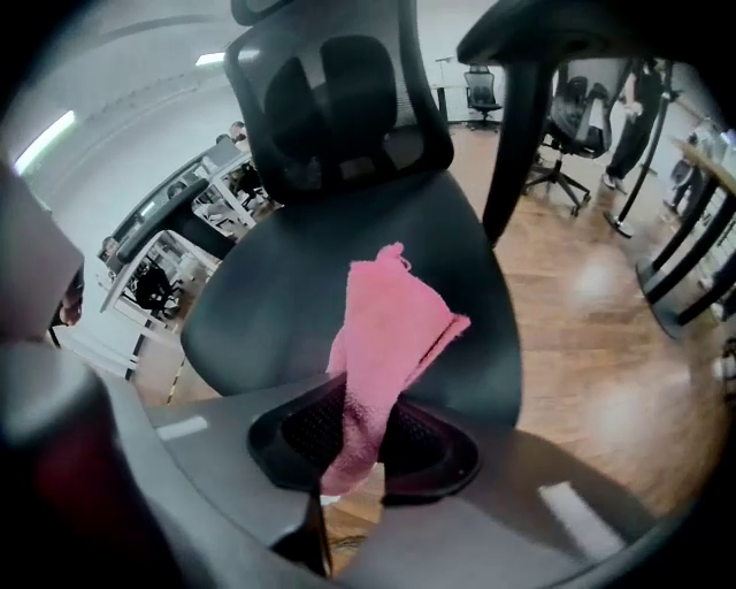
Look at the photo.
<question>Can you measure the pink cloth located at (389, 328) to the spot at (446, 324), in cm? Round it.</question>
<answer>Estimated: 3 cm.</answer>
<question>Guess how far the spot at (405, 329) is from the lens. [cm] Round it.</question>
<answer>9 cm.</answer>
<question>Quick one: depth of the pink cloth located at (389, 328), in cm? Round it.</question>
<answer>Somewhere near 9 cm.</answer>
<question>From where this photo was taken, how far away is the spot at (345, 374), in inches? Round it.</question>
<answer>Depth: 4 in.</answer>
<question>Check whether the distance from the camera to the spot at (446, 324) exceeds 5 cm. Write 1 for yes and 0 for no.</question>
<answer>1</answer>
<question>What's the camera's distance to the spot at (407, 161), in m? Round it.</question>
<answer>Close to 0.29 m.</answer>
